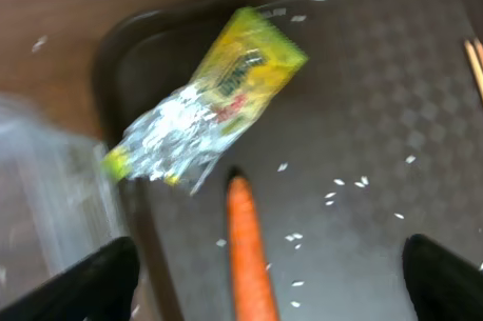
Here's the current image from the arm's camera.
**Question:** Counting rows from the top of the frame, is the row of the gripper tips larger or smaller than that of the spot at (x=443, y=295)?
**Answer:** smaller

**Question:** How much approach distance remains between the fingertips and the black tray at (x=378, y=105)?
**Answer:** 167 mm

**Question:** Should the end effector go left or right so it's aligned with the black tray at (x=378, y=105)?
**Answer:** right

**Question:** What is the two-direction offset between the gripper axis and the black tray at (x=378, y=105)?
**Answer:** 80 mm to the right / 22 mm down

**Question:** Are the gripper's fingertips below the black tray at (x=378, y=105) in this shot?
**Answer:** yes

